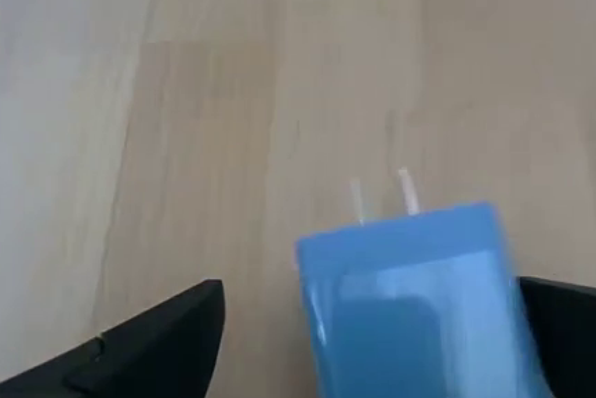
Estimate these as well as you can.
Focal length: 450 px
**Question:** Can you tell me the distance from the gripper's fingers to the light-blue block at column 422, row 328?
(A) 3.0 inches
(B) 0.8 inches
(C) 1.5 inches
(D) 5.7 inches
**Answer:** (B)

